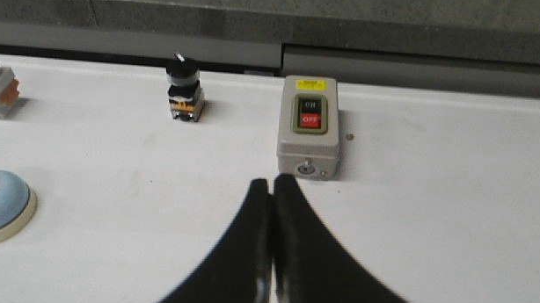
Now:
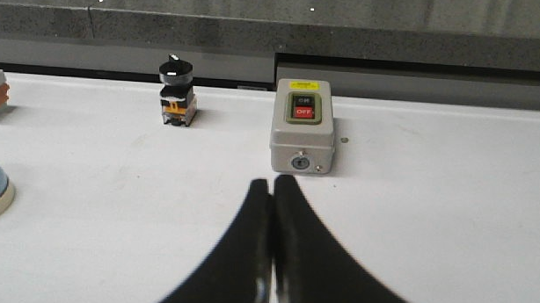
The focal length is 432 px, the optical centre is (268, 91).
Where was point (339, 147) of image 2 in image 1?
[345, 145]
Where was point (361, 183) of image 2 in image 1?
[365, 187]
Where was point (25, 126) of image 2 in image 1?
[39, 123]
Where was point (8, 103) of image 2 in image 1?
[19, 96]
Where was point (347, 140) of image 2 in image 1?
[353, 136]
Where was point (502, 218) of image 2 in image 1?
[497, 226]
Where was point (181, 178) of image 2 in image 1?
[192, 183]
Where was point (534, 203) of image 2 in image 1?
[529, 209]
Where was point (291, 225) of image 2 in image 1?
on the gripper
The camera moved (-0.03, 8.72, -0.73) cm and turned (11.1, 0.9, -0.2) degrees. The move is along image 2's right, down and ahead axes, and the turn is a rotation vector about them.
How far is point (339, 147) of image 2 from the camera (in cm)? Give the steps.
In image 1: (345, 145)
Lens distortion: small
With the camera's turn undone = (345, 145) rotated by (-11.1, -0.9, 0.2) degrees = (341, 233)
Disparity in y = 233 − 147 = 86 px
Pixels from centre = 233 − 91 = 142 px
Depth = (focal length × move down − pixels from centre × move ahead) ÷ disparity = (432 × 8.72 − 142 × (-0.73)) ÷ 86 = (3767.04 − (-103.66)) ÷ 86 = 3870.7 ÷ 86 = 45.0 cm
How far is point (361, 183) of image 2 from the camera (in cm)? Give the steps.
In image 1: (365, 187)
Lens distortion: small
With the camera's turn undone = (365, 187) rotated by (-11.1, -0.9, 0.2) degrees = (363, 280)
Disparity in y = 280 − 183 = 97 px
Pixels from centre = 280 − 91 = 189 px
Depth = (focal length × move down − pixels from centre × move ahead) ÷ disparity = (432 × 8.72 − 189 × (-0.73)) ÷ 97 = (3767.04 − (-137.97)) ÷ 97 = 3905.01 ÷ 97 = 40.3 cm
